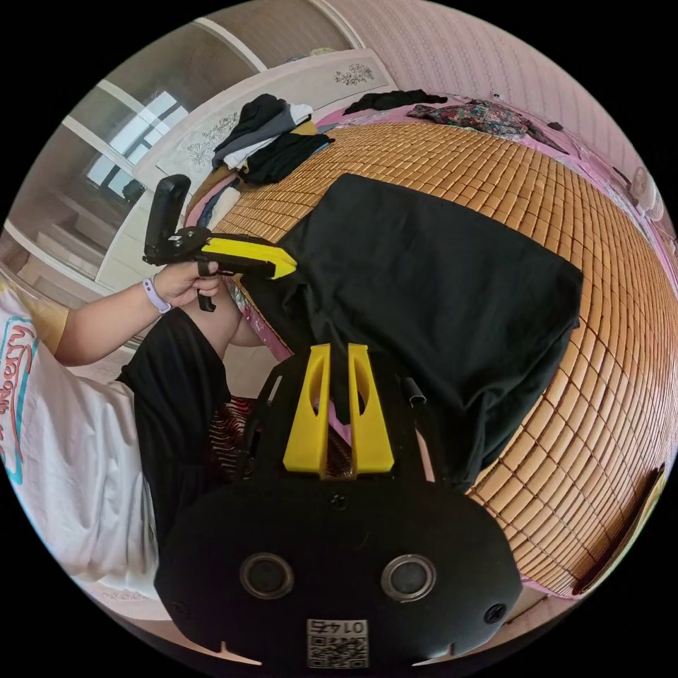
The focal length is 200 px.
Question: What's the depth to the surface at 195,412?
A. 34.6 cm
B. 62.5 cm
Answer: A.

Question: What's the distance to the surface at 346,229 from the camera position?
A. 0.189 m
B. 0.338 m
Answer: B.

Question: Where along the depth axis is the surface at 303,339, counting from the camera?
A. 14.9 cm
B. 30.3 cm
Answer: B.

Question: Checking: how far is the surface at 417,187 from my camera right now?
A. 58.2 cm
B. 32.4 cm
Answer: B.

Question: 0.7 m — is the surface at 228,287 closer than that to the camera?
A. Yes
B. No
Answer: A.

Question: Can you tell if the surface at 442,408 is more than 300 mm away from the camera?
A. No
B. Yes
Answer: A.

